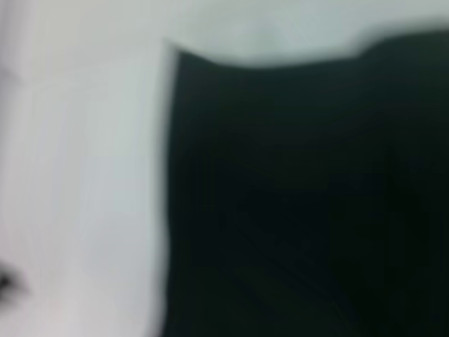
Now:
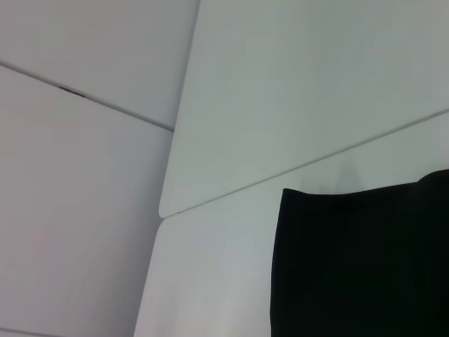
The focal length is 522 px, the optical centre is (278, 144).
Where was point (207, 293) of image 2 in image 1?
[87, 179]
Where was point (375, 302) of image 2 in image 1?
[293, 201]
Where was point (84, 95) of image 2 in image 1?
out of view
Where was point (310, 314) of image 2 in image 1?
[212, 209]
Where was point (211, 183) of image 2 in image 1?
[99, 52]
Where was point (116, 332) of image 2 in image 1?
out of view
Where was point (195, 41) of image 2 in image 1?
out of view
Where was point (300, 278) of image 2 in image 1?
[204, 169]
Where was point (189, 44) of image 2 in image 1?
out of view
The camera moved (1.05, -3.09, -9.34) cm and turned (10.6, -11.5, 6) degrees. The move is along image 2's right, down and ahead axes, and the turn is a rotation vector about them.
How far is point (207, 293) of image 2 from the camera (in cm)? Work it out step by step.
Same point in image 1: (87, 179)
Lens distortion: small
Corrected for the turn = (87, 179) rotated by (-10.6, 11.5, -6) degrees = (205, 288)
Disparity in y = 288 - 293 = -5 px, too small to triangulate
Depth by eye ~ 68.9 cm
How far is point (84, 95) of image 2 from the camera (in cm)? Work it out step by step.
Same point in image 1: out of view, so can't triangulate
Depth by eye ~ 91.0 cm
